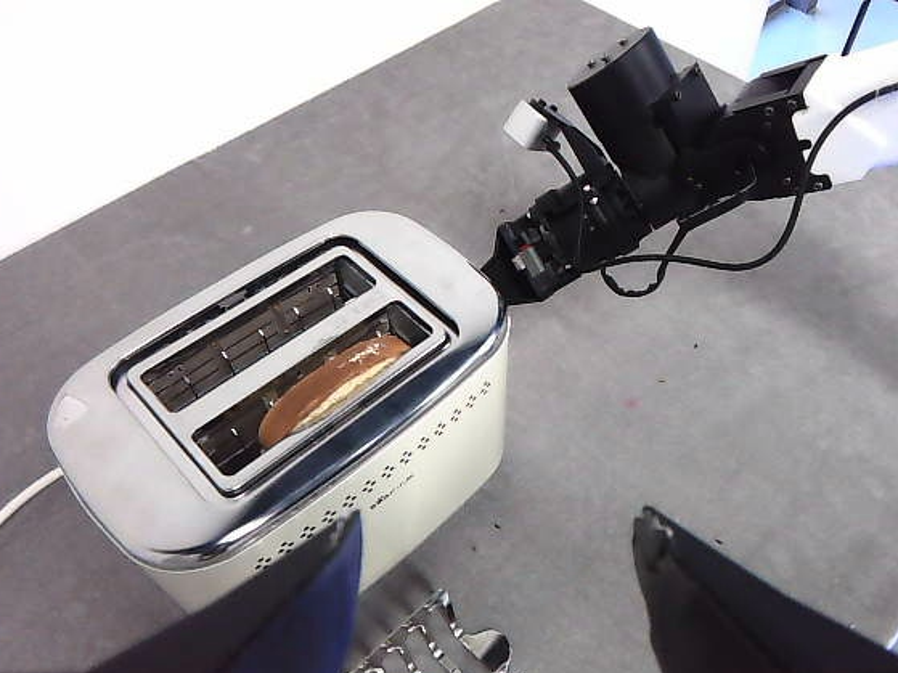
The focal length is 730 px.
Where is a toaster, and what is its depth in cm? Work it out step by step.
Pixel: (155, 424)
Edges: (112, 541), (503, 306)
Size in the image = sqrt((503 - 112)**2 + (541 - 306)**2) = 456 px
Actual size ~ 24.3 cm
Distance from the camera = focal length * actual size / size in the image = 730 * 24.3 / 456 = 38.9 cm
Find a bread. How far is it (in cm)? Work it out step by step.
Pixel: (354, 365)
Edges: (259, 439), (393, 336)
Size in the image = sqrt((393 - 259)**2 + (439 - 336)**2) = 169 px
Actual size ~ 10.0 cm
Distance from the camera = focal length * actual size / size in the image = 730 * 10.0 / 169 = 43.2 cm
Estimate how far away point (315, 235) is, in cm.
47.1
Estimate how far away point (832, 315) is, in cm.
68.1
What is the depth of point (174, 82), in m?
0.719
